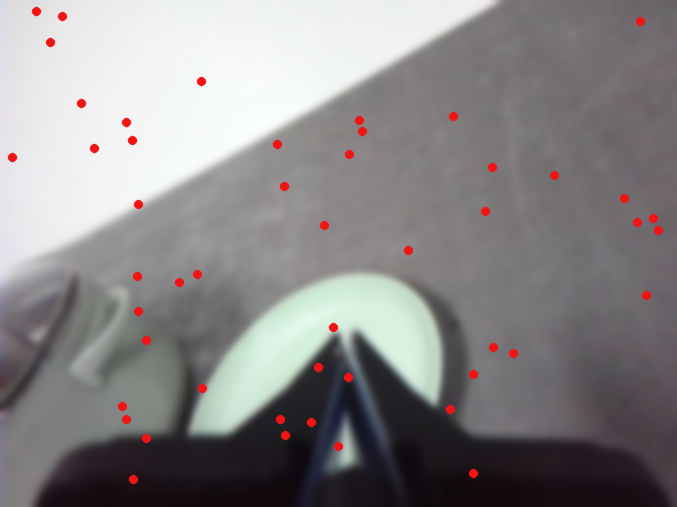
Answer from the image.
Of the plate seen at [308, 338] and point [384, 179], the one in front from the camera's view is the plate seen at [308, 338].
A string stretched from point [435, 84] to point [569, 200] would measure 311 mm.
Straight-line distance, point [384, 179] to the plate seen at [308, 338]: 206 mm.
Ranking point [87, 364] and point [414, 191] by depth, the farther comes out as point [414, 191].
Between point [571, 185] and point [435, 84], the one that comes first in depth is point [571, 185].
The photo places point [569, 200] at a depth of 352 mm.
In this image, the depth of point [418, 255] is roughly 398 mm.
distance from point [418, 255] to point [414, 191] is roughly 92 mm
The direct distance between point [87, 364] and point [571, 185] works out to 362 mm.
